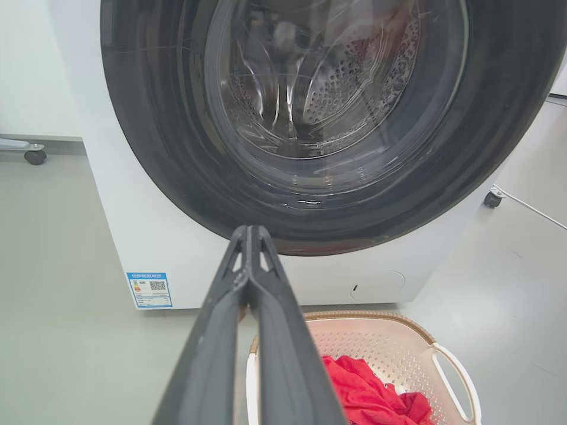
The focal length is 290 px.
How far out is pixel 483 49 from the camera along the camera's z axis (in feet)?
1.122

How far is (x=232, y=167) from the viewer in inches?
14.94

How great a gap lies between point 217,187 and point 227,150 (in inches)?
1.93

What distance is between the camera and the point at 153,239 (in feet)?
1.435

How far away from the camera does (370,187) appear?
0.445 meters

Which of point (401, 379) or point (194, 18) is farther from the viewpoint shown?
point (401, 379)

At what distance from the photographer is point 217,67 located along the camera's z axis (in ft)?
1.019

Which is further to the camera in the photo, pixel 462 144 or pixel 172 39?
pixel 462 144

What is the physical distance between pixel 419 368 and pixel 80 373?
574mm

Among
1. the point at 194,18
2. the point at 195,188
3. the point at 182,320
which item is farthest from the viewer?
the point at 182,320

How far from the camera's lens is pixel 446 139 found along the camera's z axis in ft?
1.334

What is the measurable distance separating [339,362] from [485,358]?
39.2 centimetres

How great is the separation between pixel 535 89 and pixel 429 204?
0.585 feet

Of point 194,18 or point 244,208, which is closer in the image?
point 194,18

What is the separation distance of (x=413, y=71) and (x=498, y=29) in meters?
0.088

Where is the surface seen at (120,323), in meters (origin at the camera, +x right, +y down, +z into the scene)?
(-0.326, 0.224, 0.530)

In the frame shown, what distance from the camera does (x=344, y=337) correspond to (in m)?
0.506

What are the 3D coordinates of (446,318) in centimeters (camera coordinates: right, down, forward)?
(39.5, 25.8, 73.0)

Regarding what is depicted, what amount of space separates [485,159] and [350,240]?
8.16 inches

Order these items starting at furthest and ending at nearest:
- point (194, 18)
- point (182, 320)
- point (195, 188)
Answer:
1. point (182, 320)
2. point (195, 188)
3. point (194, 18)

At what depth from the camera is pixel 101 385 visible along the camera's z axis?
1.432ft

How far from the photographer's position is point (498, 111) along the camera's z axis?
38.0cm

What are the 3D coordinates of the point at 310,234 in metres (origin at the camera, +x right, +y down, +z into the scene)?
(0.041, 0.033, 0.440)
